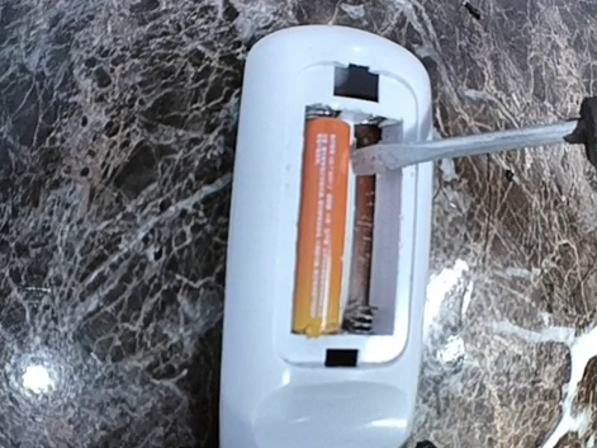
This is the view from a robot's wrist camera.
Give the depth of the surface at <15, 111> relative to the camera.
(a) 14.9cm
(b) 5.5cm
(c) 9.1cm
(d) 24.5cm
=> (c) 9.1cm
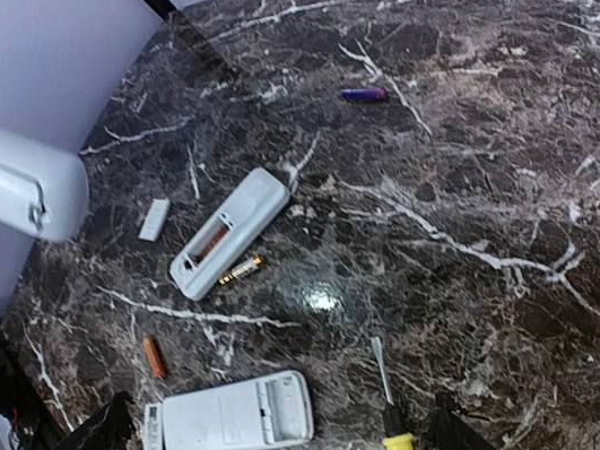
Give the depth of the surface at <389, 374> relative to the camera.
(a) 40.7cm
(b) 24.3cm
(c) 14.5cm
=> (b) 24.3cm
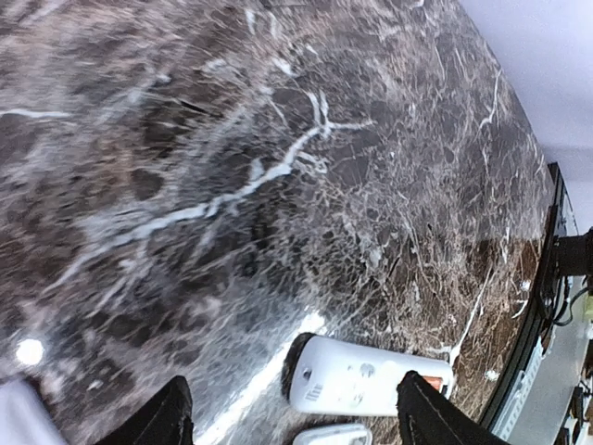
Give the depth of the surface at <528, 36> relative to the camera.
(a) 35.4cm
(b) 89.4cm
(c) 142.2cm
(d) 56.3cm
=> (a) 35.4cm
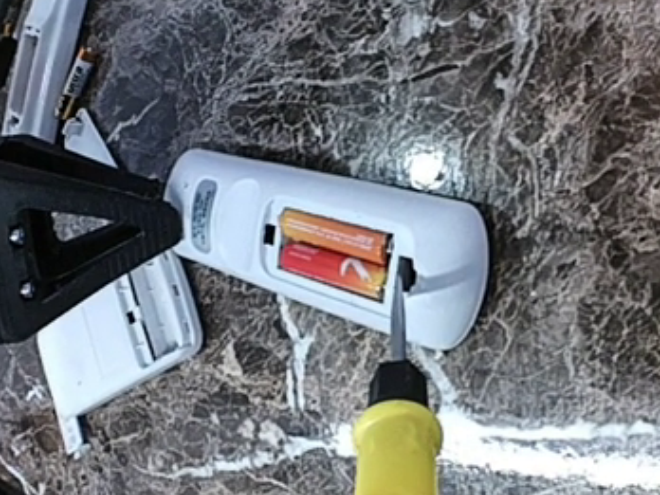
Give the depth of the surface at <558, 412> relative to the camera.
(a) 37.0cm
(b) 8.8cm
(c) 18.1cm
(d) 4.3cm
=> (c) 18.1cm
